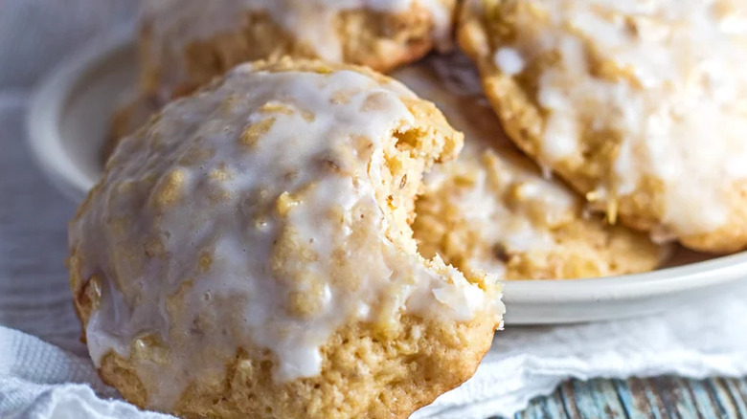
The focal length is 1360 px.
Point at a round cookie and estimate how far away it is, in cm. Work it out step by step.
Pixel: (509, 198)
Edge pixels: (394, 76), (591, 276)
Apparent span = √((591 - 394)² + (276 - 76)²) = 281 px
True span ≈ 5.3 cm
Distance from the camera = focal length × true span / apparent span = 1360 × 5.3 / 281 = 25.7 cm
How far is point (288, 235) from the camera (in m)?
0.214
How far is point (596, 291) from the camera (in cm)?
24.0
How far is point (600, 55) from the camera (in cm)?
25.1
